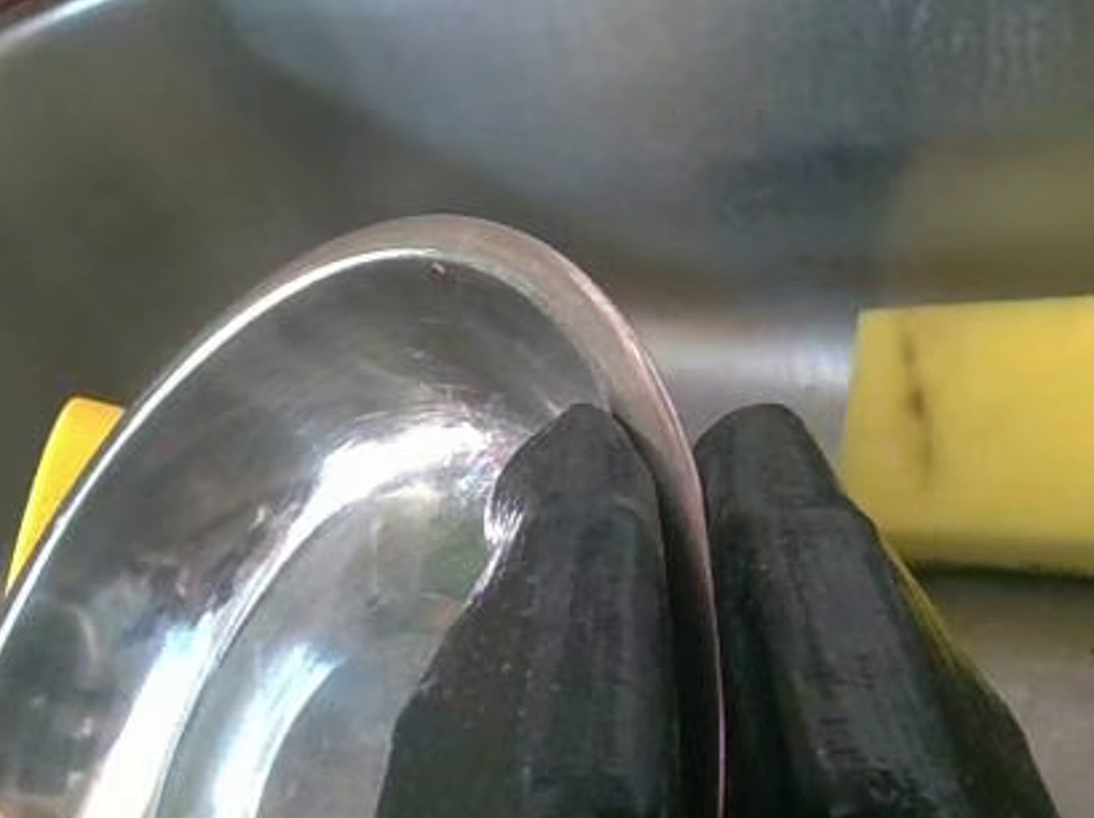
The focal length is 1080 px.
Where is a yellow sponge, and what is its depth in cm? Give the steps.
Position in the image: (1065, 434)
Edges: (1057, 298), (1070, 576)
Size in the image = sqrt((1070 - 1057)^2 + (576 - 298)^2) = 278 px
Physical size ≈ 6.7 cm
Distance from the camera = focal length * physical size / size in the image = 1080 * 6.7 / 278 = 26.0 cm
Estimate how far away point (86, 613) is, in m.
0.181
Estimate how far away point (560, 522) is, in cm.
7.7
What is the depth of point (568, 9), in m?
0.253
